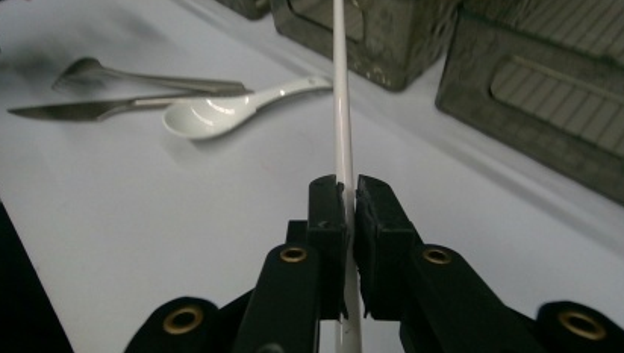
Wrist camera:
In terms of distance from the camera, does the metal spoon @ x=135, y=79 exceed the white ceramic spoon @ x=220, y=111? Answer yes or no.
Answer: Yes
i need the depth for the metal knife @ x=90, y=109
Tell me briefly.
Answer: Estimated at 28.4 centimetres.
Depth estimate for the surface at x=591, y=305, please. Tell me briefly.
Answer: Estimated at 16.1 centimetres.
How much is the distance from the metal knife @ x=90, y=109 to the metal spoon @ x=135, y=79? Tell me briefly.
Answer: Looks like 4.7 centimetres.
what is distance between the white ceramic spoon @ x=220, y=111 and the surface at x=78, y=244
Tell me briefly.
Answer: Estimated: 13.4 centimetres.
